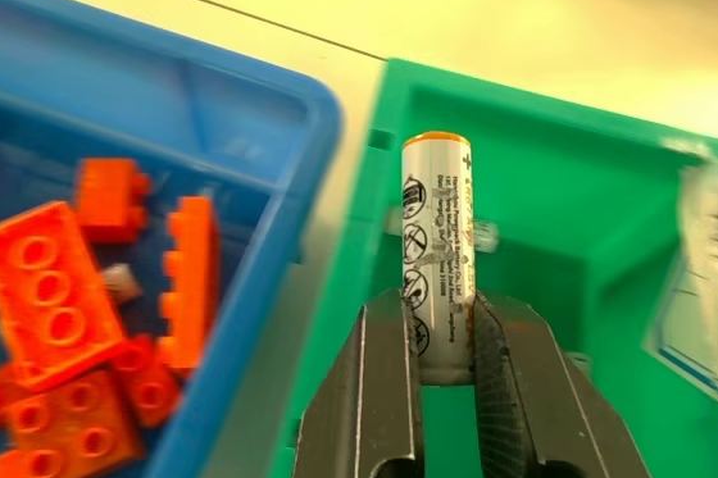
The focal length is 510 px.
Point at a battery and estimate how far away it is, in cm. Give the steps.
Position in the image: (437, 173)
Opposite edges: (435, 131), (441, 384)
Size in the image = √((441 - 435)² + (384 - 131)²) = 253 px
Actual size ≈ 5.0 cm
Distance = focal length × actual size / size in the image = 510 × 5.0 / 253 = 10.1 cm
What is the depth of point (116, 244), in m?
0.20
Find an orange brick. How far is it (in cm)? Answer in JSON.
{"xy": [73, 432], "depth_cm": 16.1}
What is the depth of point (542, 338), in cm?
7.1
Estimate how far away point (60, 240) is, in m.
0.17
